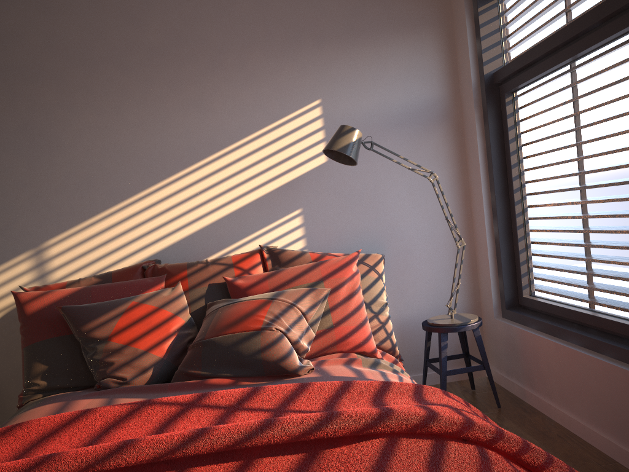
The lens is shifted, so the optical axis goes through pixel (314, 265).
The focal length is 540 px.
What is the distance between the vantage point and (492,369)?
343cm

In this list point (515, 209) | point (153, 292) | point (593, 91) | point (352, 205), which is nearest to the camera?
point (593, 91)

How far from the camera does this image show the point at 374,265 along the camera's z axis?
3174mm

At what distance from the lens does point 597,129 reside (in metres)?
2.39

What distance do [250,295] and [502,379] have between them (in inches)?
64.7

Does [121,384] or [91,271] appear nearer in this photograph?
[121,384]

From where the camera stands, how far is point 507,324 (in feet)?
10.3

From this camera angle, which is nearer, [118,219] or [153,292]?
[153,292]

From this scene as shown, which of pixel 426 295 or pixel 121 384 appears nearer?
pixel 121 384

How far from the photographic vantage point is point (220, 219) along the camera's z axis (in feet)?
10.8

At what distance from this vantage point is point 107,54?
3.16m

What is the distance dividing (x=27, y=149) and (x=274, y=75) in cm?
150

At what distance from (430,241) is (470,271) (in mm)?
327

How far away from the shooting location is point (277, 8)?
3245 mm

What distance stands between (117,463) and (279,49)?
264 centimetres

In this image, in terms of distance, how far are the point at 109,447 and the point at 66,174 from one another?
7.50 feet

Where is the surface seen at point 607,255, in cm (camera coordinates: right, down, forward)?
(132, -4, 244)

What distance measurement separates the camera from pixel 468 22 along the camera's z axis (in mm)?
3183

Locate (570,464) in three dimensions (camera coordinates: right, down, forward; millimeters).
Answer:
(1075, 831, 2280)

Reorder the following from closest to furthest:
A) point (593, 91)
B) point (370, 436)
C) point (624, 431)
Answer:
point (370, 436) → point (624, 431) → point (593, 91)

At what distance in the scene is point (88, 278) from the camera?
9.91 feet

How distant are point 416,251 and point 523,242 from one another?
0.63 m

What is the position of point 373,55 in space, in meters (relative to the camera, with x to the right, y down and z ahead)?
(0.36, -1.29, 3.32)
